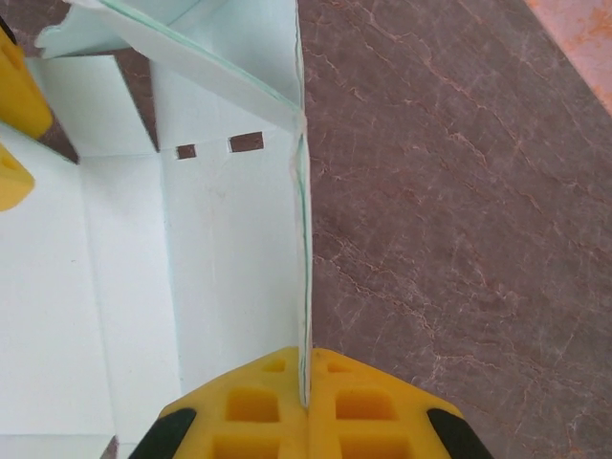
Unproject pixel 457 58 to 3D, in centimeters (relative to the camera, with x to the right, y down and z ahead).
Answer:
(12.8, -14.6, 32.3)

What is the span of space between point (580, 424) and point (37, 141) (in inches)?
17.49

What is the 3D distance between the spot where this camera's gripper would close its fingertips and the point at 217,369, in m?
0.118

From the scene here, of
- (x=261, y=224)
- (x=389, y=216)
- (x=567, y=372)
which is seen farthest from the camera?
(x=567, y=372)

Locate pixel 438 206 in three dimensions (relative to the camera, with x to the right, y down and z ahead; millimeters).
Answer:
(104, -16, 303)

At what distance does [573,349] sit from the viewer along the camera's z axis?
325 millimetres

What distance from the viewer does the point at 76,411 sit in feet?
0.643

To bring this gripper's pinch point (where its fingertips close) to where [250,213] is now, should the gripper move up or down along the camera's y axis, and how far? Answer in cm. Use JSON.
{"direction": "up", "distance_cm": 4.2}

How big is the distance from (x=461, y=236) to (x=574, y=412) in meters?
0.183

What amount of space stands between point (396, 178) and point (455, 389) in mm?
173

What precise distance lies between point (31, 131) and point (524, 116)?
0.366 metres

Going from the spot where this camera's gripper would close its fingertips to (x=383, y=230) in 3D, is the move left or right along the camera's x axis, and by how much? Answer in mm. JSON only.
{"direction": "right", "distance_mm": 57}

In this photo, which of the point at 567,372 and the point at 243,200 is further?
the point at 567,372

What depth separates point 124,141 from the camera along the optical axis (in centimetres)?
18.5

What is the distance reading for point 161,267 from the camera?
20.3 centimetres

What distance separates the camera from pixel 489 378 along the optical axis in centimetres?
30.0

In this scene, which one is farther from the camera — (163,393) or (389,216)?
(389,216)

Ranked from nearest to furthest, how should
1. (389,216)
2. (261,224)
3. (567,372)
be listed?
(261,224)
(389,216)
(567,372)

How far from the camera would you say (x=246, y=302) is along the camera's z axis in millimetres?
191

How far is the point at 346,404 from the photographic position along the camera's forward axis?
7.2 centimetres

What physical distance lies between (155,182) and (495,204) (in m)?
0.270

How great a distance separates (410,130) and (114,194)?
0.731ft

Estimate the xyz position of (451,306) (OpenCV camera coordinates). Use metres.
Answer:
(0.113, 0.064, 0.298)

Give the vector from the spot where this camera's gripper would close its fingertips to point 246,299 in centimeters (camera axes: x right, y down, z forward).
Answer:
(-3.3, 0.2, 9.8)

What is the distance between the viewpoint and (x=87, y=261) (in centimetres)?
19.6

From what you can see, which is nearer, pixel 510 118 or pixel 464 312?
pixel 464 312

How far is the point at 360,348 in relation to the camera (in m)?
0.275
